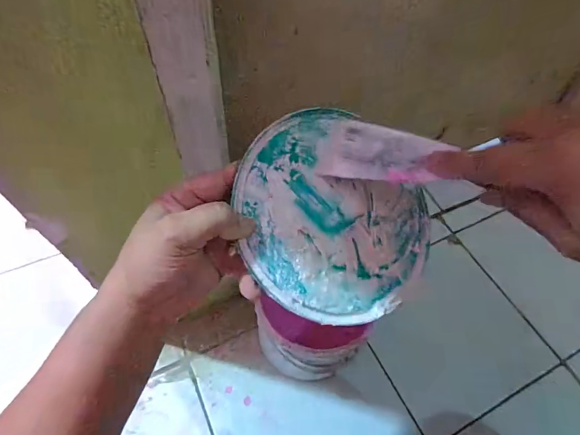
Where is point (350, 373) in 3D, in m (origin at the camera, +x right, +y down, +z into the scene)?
(0.102, 0.264, 0.639)

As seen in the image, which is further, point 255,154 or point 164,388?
point 164,388

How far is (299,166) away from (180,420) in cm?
50.7

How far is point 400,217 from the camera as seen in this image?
298 mm

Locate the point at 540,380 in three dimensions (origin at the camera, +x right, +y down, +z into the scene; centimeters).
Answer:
(43.3, 28.3, 65.2)

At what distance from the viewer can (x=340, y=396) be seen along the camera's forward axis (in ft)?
2.049

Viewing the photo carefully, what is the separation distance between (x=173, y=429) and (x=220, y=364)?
115mm

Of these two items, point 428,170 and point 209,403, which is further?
point 209,403

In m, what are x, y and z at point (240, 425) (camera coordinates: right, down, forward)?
(-0.077, 0.326, 0.592)

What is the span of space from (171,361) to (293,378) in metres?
0.207

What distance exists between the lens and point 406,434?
0.599 metres

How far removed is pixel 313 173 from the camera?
279 mm

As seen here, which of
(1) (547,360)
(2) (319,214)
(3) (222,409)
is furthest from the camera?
(1) (547,360)

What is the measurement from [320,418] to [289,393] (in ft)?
0.206

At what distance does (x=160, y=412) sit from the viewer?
0.593 m

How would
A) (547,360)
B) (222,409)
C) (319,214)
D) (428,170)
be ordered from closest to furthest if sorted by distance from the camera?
1. (428,170)
2. (319,214)
3. (222,409)
4. (547,360)

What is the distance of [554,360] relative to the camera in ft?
2.162

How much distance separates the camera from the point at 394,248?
29.1cm

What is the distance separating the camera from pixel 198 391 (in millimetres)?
609

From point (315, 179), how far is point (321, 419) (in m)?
0.483

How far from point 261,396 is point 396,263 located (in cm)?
43.3

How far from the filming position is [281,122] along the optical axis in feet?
0.909
